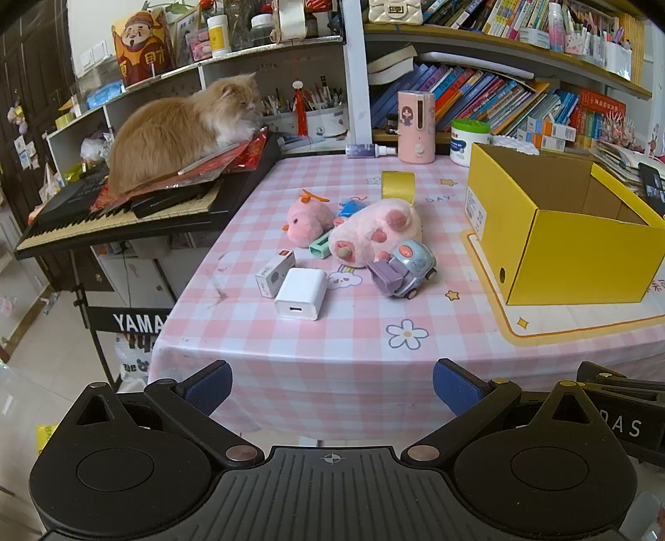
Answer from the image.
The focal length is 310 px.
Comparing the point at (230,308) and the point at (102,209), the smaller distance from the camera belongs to the point at (230,308).
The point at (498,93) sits 24.6 inches from the camera.
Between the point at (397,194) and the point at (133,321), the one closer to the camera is the point at (397,194).
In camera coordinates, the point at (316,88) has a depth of 32.1 inches.
